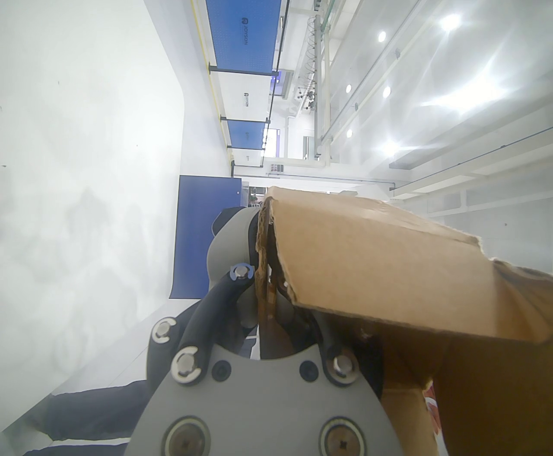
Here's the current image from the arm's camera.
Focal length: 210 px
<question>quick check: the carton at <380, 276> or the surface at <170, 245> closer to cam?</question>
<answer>carton at <380, 276></answer>
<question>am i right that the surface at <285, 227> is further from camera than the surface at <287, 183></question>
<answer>No.</answer>
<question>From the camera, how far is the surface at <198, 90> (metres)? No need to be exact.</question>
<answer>2.8</answer>
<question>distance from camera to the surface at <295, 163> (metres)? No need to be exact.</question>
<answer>5.9</answer>
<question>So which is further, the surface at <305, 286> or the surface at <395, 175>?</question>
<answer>surface at <395, 175></answer>
